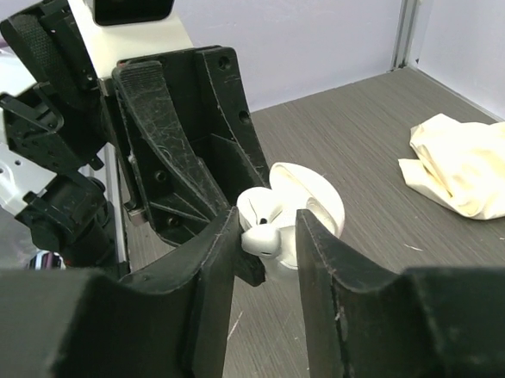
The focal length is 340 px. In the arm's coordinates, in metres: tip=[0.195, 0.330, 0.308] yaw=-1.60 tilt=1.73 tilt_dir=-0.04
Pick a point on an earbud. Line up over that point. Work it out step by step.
Earbud: at (261, 240)
Going straight down, the gripper lands at: (266, 215)
Error right in the picture ≈ -0.003 m
Error up in the picture ≈ -0.010 m
Picture right, in the arm's axes = (cos(yaw), sin(yaw)) = (cos(-1.60), sin(-1.60)) = (-0.029, -1.000)
Picture up, in the arm's axes = (-sin(yaw), cos(yaw)) = (1.000, -0.029)
Move = error right × picture right + error up × picture up = -0.003 × (-0.029, -1.000) + (-0.010) × (1.000, -0.029) = (-0.010, 0.003) m
Target = tip + move = (0.195, 0.330) + (-0.010, 0.003) = (0.185, 0.333) m
Length of the move = √((-0.010)² + 0.003²) = 0.010 m
Lined up to begin with (within 0.02 m)? 0.010 < 0.02, so yes
